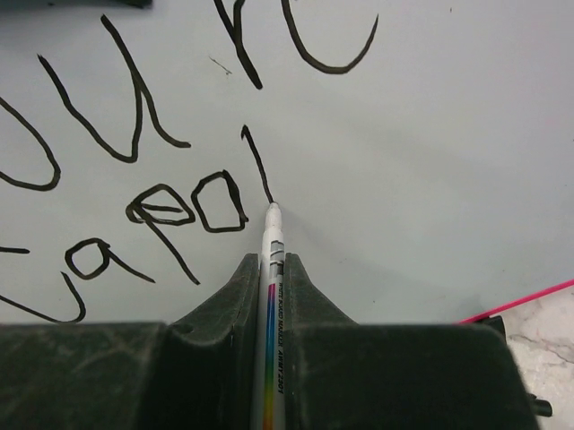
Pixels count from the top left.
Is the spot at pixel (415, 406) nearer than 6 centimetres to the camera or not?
Yes
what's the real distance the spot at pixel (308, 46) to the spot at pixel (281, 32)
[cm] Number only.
1.3
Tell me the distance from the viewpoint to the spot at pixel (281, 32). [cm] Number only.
14.8
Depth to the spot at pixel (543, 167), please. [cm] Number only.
20.4
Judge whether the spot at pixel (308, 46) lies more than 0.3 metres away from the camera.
No
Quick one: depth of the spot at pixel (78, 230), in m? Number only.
0.178
